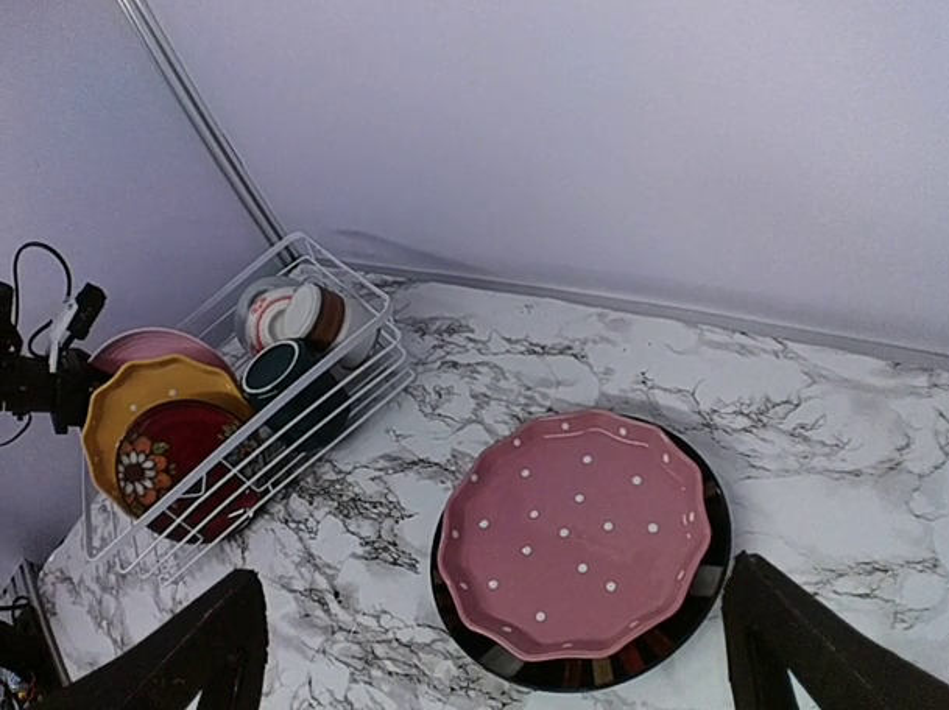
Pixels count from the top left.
The dark teal mug doesn't move. Which way, right or left, does the black round plate at pixel [566, 674] need to travel in the image to reach it?
left
Relative to the pink white-dotted plate at pixel [577, 539], is the gripper on the left side?
yes
Is the dark teal mug positioned nearer to the camera than the black round plate at pixel [566, 674], or farther away from it? Answer with closer or farther.
farther
To get the dark teal mug onto the pink white-dotted plate at pixel [577, 539], is the required image direction down or up?
down
Answer down or up: on screen, which way is the black round plate at pixel [566, 674] from the dark teal mug?
down
